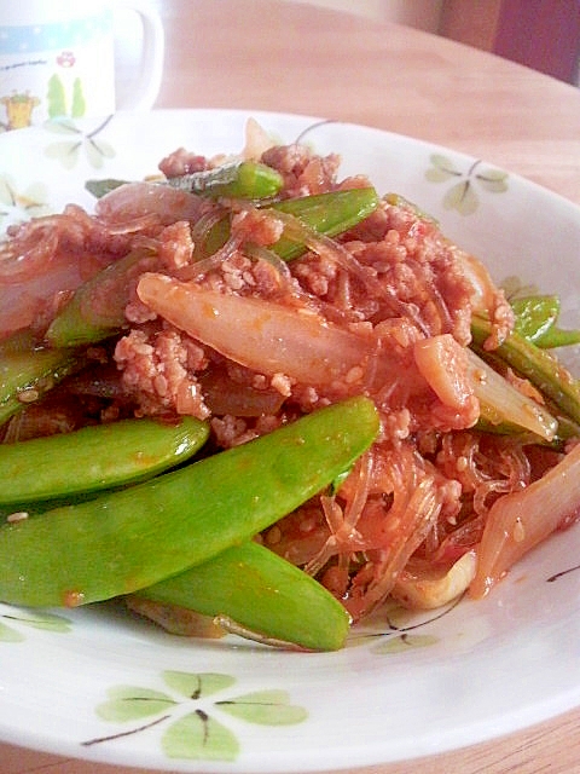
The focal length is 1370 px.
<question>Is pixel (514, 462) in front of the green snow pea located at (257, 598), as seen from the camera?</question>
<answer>No</answer>
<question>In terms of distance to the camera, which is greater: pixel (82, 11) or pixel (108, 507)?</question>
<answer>pixel (82, 11)</answer>
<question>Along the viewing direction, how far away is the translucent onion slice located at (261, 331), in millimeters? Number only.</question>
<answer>294</answer>
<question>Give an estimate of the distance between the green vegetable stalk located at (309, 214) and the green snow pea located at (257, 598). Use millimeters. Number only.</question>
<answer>91</answer>
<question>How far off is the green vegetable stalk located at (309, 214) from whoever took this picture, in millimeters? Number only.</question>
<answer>314</answer>
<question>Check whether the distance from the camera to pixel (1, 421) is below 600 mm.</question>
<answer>Yes</answer>
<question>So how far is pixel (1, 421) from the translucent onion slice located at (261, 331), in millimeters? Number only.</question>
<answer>60</answer>
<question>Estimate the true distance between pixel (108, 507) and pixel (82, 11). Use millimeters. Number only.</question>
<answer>187</answer>
